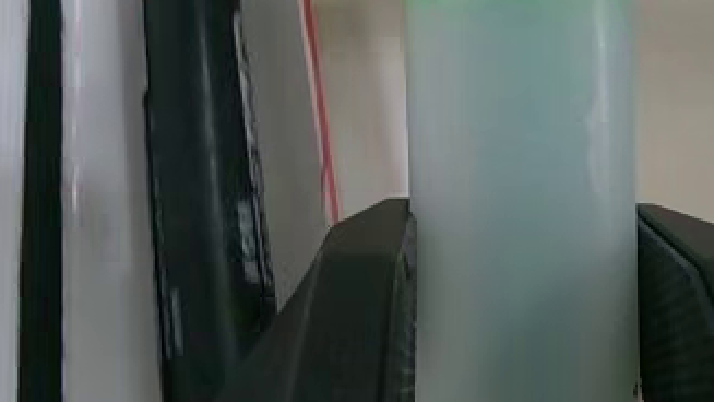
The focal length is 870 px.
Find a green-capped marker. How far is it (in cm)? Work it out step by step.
Location: (520, 86)
Edges: (412, 151), (632, 145)
Span in pixels = √((632 − 412)² + (151 − 145)²) = 220 px
Actual span ≈ 2.4 cm
Depth = focal length × actual span ÷ span in pixels = 870 × 2.4 ÷ 220 = 9.5 cm
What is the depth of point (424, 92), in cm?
9.7
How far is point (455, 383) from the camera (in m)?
0.093
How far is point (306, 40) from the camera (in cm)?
16.5
